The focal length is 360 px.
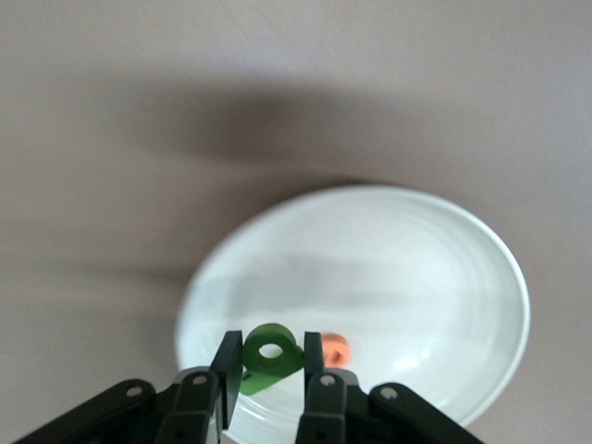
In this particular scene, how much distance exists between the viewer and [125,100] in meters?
0.170

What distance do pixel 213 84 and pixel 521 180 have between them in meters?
0.170

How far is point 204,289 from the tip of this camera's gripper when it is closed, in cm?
5.2

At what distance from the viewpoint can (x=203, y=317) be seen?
0.662ft

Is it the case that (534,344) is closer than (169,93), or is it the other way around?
(169,93)

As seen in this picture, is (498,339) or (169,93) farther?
(498,339)

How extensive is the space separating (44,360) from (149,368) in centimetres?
6.6

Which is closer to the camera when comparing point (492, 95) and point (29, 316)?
point (492, 95)

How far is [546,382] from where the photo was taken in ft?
0.835

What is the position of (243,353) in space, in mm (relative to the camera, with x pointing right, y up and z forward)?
(-22, -54, 147)

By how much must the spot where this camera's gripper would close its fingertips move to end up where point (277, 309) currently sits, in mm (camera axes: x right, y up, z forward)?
(-1, 8, 51)

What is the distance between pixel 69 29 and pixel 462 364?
0.285 m

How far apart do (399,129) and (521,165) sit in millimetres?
72

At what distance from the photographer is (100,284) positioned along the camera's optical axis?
0.208m

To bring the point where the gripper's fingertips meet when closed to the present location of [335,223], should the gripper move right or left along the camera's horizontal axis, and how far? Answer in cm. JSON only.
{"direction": "right", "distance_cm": 3.1}

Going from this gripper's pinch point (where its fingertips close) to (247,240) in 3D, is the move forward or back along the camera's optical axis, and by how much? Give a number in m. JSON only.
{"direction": "forward", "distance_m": 0.022}

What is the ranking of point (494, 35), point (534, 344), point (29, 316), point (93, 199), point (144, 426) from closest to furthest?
point (144, 426) < point (494, 35) < point (93, 199) < point (29, 316) < point (534, 344)

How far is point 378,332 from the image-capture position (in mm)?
225

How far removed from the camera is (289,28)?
0.162 meters

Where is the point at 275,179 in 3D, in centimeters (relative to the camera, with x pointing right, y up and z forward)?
(-1.2, 2.3, 18.9)

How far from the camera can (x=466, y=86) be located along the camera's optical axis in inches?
6.88

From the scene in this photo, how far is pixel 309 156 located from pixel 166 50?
3.28 inches

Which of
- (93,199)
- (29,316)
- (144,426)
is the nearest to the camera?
(144,426)

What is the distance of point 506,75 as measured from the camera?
17.4 cm

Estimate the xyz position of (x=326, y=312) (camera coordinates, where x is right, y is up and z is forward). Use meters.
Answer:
(0.017, -0.054, 0.218)

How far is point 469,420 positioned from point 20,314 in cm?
28.8

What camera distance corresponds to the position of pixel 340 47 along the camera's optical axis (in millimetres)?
166
